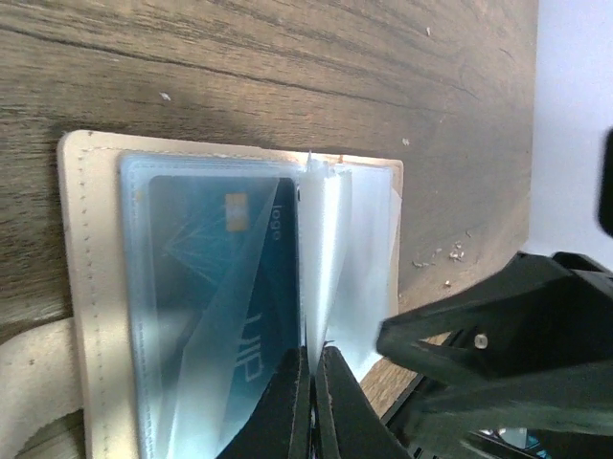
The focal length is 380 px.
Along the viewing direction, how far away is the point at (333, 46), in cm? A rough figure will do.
It's 16 centimetres away.
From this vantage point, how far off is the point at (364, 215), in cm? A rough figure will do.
Looks like 17 centimetres.
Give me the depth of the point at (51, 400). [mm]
Roughly 82 millimetres from the viewpoint.
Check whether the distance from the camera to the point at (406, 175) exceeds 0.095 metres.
Yes
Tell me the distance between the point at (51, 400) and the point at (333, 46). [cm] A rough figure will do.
Roughly 15 centimetres in a straight line.
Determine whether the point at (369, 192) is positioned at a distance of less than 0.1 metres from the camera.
No
